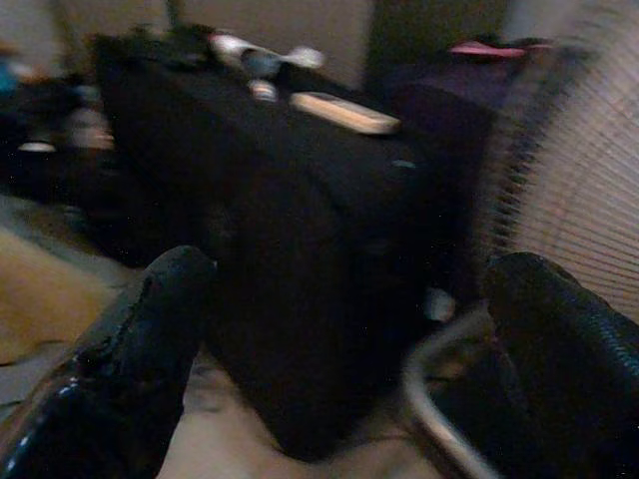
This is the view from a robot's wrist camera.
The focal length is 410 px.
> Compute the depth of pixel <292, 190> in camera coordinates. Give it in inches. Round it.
Approximately 17 in
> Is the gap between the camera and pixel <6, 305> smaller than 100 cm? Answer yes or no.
Yes
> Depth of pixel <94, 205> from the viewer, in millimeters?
Approximately 931 mm
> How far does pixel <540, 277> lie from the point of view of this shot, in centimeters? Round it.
Approximately 8 cm
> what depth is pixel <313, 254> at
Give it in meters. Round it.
Approximately 0.46 m
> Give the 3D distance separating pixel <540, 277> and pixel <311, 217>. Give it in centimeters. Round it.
Approximately 36 cm
